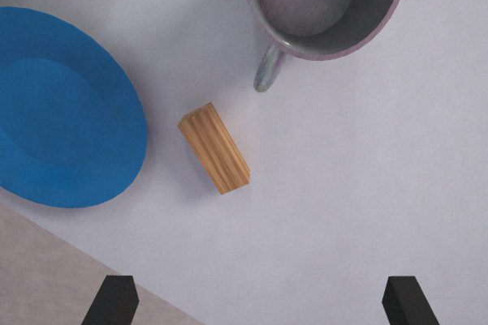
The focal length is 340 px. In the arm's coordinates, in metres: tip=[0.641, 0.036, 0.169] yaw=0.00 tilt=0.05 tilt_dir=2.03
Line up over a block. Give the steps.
Block: at (214, 148)
Spot straight below the gripper: (265, 124)
Gap right in the image ≈ -0.044 m
Gap up in the image ≈ -0.014 m
Image right, in the arm's axes = (cos(yaw), sin(yaw)) = (cos(0.00), sin(0.00)) = (1.000, 0.000)
Image up, in the arm's axes = (-sin(yaw), cos(yaw)) = (0.000, 1.000)
Move = gap right * image right + gap up * image up = -0.044 * (1.000, 0.000) + (-0.014) * (0.000, 1.000) = (-0.044, -0.014) m
Goal = tip + move = (0.641, 0.036) + (-0.044, -0.014) = (0.597, 0.022) m
Length of the move = sqrt((-0.044)^2 + (-0.014)^2) = 0.046 m
Lined up before the move (within 0.02 m)? 0.046 >= 0.02, so no
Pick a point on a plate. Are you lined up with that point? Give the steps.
Plate: at (64, 114)
Spot straight below the gripper: (265, 124)
Gap right in the image ≈ -0.185 m
Gap up in the image ≈ 0.009 m
Image right, in the arm's axes = (cos(yaw), sin(yaw)) = (cos(0.00), sin(0.00)) = (1.000, 0.000)
Image up, in the arm's axes = (-sin(yaw), cos(yaw)) = (0.000, 1.000)
Move = gap right * image right + gap up * image up = -0.185 * (1.000, 0.000) + 0.009 * (0.000, 1.000) = (-0.185, 0.009) m
Goal = tip + move = (0.641, 0.036) + (-0.185, 0.009) = (0.456, 0.045) m
Length of the move = sqrt((-0.185)^2 + 0.009^2) = 0.185 m
Lined up (within 0.02 m)? 0.185 >= 0.02, so no
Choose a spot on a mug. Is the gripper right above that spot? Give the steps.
Mug: at (317, 16)
Spot straight below the gripper: (265, 124)
Gap right in the image ≈ 0.041 m
Gap up in the image ≈ 0.092 m
Image right, in the arm's axes = (cos(yaw), sin(yaw)) = (cos(0.00), sin(0.00)) = (1.000, 0.000)
Image up, in the arm's axes = (-sin(yaw), cos(yaw)) = (0.000, 1.000)
Move = gap right * image right + gap up * image up = 0.041 * (1.000, 0.000) + 0.092 * (0.000, 1.000) = (0.041, 0.092) m
Goal = tip + move = (0.641, 0.036) + (0.041, 0.092) = (0.682, 0.128) m
Length of the move = sqrt(0.041^2 + 0.092^2) = 0.101 m
Lined up (within 0.02 m)? 0.101 >= 0.02, so no
